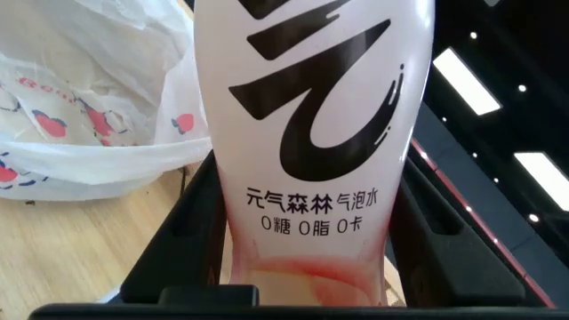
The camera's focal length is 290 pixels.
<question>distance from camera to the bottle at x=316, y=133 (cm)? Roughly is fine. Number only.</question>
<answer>7</answer>
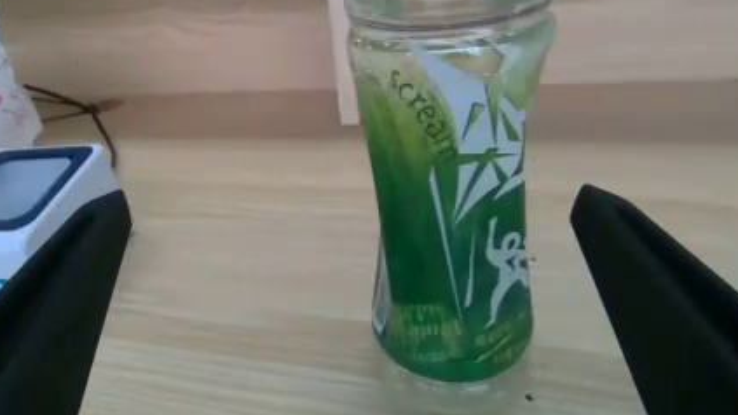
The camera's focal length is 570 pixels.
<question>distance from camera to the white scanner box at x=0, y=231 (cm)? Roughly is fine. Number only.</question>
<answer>30</answer>
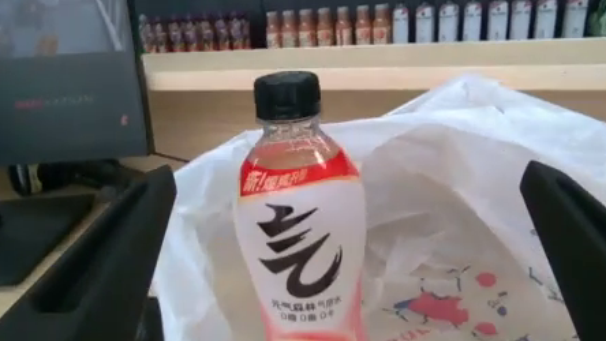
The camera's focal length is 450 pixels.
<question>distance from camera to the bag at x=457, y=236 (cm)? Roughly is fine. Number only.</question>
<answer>41</answer>
